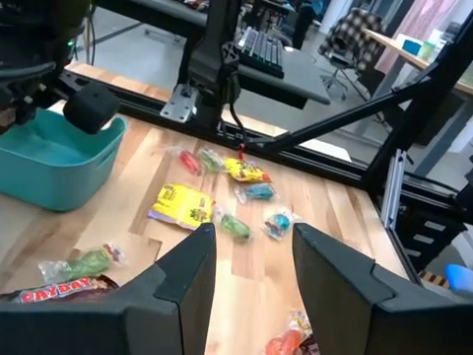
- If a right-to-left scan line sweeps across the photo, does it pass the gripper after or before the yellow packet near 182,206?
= before
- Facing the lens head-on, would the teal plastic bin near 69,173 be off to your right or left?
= right
